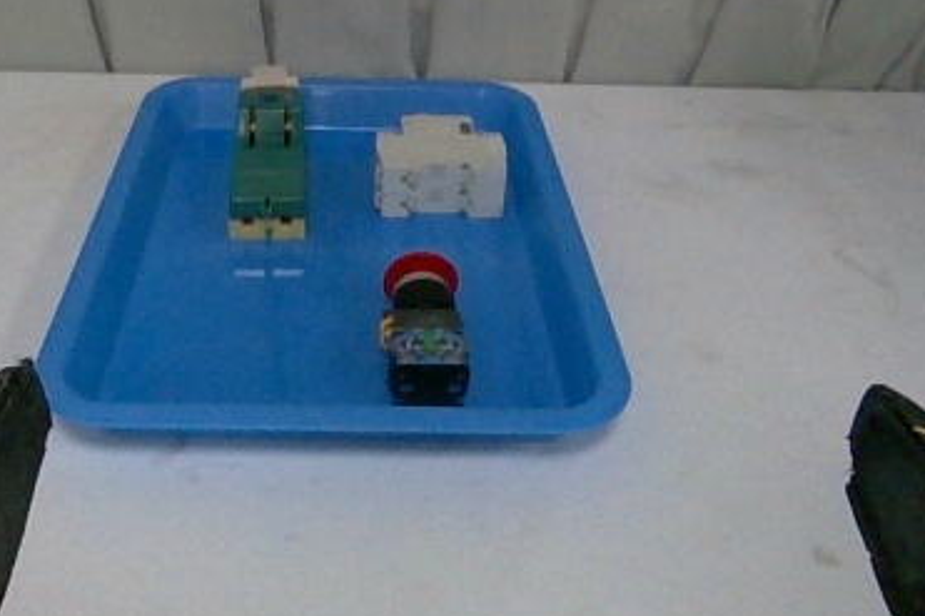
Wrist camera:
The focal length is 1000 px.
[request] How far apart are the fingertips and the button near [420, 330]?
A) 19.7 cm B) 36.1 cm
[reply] B)
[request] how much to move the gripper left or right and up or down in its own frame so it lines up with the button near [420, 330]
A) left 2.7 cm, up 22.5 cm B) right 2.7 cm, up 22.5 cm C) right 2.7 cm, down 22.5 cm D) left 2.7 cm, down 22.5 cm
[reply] C)
